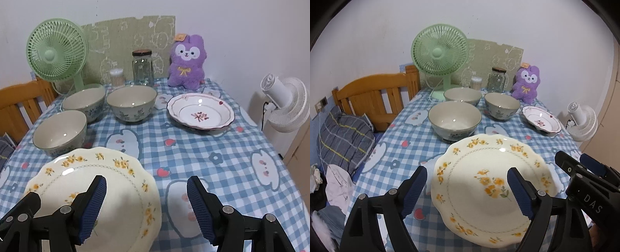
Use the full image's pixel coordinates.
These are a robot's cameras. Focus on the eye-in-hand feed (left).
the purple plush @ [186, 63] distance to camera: 20 inches.
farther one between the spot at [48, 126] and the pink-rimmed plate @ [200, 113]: The pink-rimmed plate @ [200, 113].
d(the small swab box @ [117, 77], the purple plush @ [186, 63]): 10 inches.
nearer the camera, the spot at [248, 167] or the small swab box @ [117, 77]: The spot at [248, 167].
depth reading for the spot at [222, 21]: 20 inches.
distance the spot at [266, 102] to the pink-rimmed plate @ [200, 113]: 17 inches.
